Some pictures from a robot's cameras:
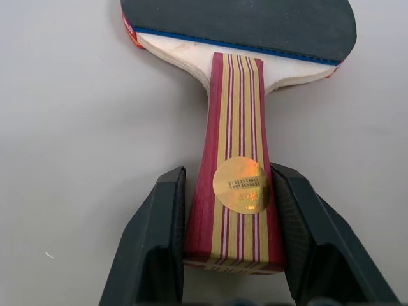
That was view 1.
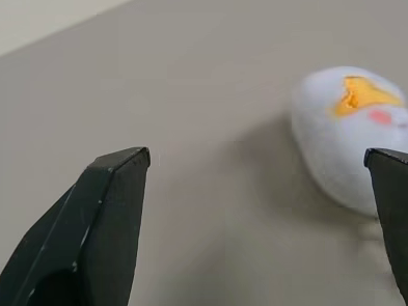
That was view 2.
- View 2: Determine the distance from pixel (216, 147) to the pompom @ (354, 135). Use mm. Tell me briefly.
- Around 67mm.
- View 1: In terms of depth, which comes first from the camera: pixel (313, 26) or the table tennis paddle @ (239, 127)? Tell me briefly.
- It looks like the table tennis paddle @ (239, 127) is nearer.
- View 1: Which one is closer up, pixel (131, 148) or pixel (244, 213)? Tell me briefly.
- Pixel (244, 213) is closer.
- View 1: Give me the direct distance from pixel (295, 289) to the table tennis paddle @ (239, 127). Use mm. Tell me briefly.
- That's roughly 53mm.
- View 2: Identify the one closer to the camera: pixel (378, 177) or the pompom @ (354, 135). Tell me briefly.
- Pretty sure it's pixel (378, 177).
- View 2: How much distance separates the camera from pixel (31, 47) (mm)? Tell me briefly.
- Around 270mm.
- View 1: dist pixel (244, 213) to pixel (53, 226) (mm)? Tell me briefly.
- About 68mm, straight-line.
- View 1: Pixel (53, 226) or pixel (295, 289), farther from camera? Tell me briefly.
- Pixel (53, 226), by depth.
